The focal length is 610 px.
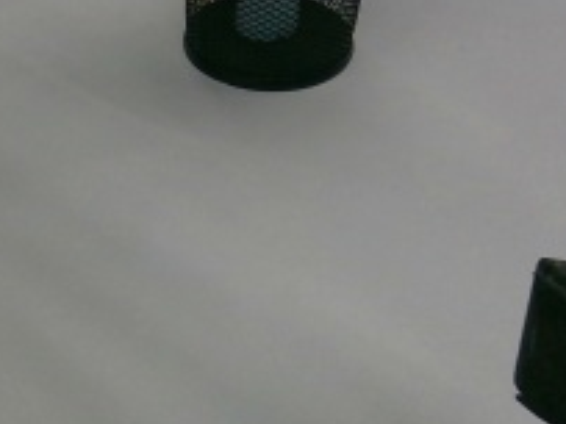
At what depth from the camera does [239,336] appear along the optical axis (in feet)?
0.616

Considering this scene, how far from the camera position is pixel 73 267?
19.8cm

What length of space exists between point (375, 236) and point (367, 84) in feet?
0.308

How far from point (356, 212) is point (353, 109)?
62 mm

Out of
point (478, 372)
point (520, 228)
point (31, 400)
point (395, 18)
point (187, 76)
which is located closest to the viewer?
point (31, 400)

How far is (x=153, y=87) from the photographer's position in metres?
0.275

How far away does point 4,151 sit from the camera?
23.6 centimetres

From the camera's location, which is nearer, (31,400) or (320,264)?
(31,400)

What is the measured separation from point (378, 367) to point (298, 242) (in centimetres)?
5.3

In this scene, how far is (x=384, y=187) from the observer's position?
24.2cm

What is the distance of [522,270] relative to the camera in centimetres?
22.0

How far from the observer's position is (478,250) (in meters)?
0.224

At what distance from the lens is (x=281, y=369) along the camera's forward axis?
0.597 feet

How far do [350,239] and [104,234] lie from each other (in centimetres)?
8.8

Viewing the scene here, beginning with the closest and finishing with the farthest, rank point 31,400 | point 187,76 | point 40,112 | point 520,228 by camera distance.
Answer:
1. point 31,400
2. point 520,228
3. point 40,112
4. point 187,76

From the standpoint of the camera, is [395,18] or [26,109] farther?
[395,18]

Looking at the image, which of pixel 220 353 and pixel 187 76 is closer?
pixel 220 353

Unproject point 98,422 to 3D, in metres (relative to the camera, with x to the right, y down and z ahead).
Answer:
(-0.052, 0.060, 0.162)

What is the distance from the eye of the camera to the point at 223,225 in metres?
0.220

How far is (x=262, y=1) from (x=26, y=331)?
6.28 inches

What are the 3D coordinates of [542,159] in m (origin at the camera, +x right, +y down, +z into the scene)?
(0.100, -0.020, 0.262)

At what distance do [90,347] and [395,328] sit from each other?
0.313 feet

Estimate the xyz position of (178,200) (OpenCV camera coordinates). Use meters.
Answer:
(-0.040, -0.004, 0.226)
